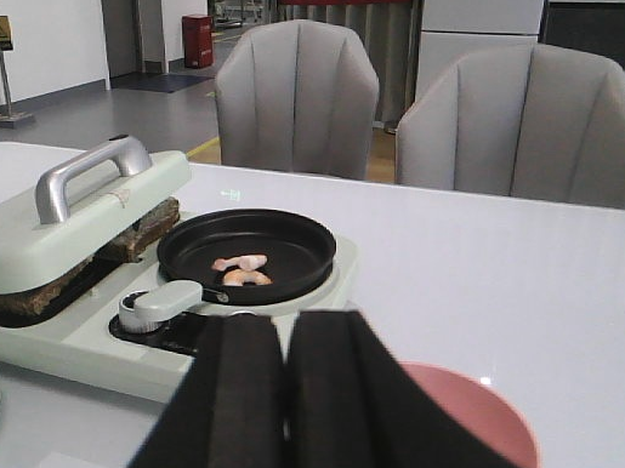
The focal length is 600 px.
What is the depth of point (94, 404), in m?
0.465
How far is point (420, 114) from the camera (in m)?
1.276
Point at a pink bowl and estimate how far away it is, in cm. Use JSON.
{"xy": [494, 421], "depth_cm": 37.5}
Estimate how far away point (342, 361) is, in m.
0.095
